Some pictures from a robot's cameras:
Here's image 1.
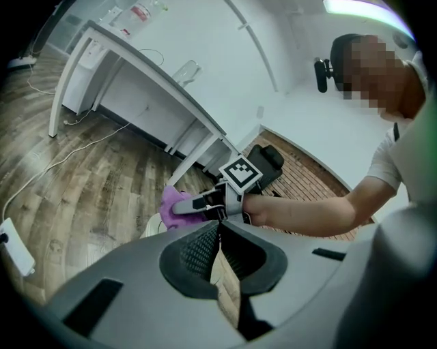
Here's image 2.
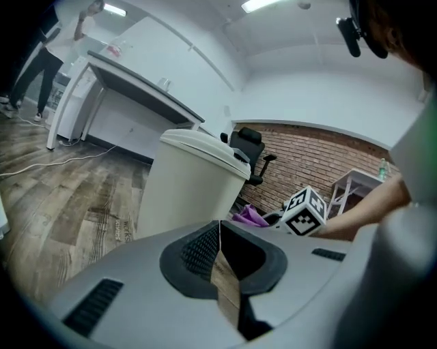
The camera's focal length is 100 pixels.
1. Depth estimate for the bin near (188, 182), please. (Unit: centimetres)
It's about 17 cm away.
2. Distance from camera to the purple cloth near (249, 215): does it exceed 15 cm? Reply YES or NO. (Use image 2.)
YES
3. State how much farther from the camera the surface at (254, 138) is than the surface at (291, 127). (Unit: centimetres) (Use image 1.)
The surface at (254, 138) is farther by 49 cm.
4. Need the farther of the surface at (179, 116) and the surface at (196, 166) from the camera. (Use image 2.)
I think the surface at (179, 116).
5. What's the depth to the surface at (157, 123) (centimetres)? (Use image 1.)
It's 115 cm away.
